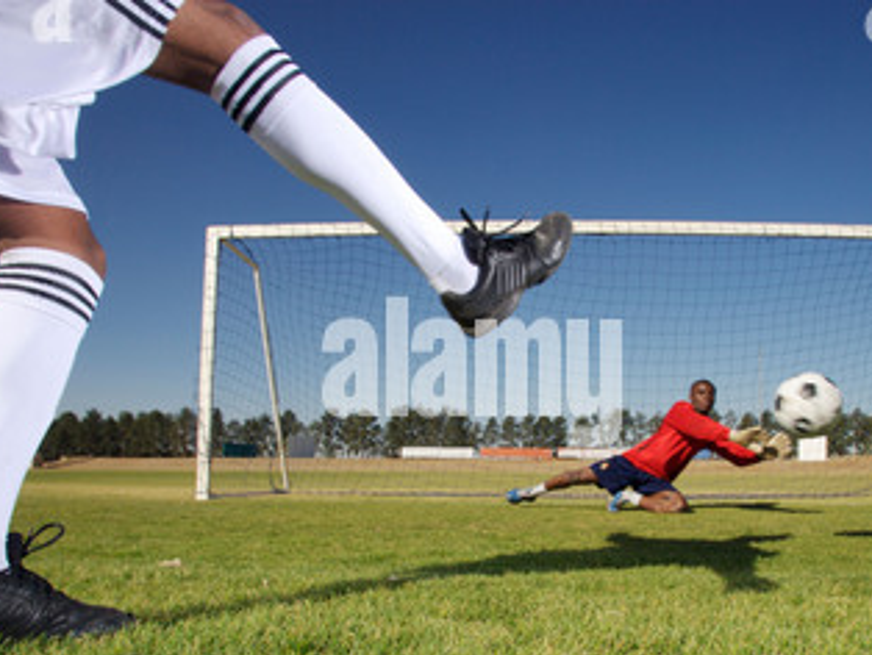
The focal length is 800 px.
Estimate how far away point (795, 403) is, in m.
2.574
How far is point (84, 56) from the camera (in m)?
0.923
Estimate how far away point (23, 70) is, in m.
0.922
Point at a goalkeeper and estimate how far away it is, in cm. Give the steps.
Pixel: (667, 456)
Endpoints: (512, 503), (784, 434)
Apparent size = sqrt((784 - 512)**2 + (503 - 434)**2) = 281 px
Actual size ~ 152.2 cm
Depth = focal length * actual size / apparent size = 800 * 152.2 / 281 = 433.3 cm
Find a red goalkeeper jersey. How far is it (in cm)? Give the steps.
Pixel: (684, 442)
Endpoints: (626, 453), (753, 453)
Apparent size = 753 - 626 = 127 px
Actual size ~ 69.1 cm
Depth = focal length * actual size / apparent size = 800 * 69.1 / 127 = 435.3 cm
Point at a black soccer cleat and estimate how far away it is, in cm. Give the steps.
Pixel: (506, 270)
Endpoints: (454, 317), (565, 215)
Apparent size = sqrt((565 - 454)**2 + (317 - 215)**2) = 151 px
Actual size ~ 22.8 cm
Depth = focal length * actual size / apparent size = 800 * 22.8 / 151 = 120.8 cm
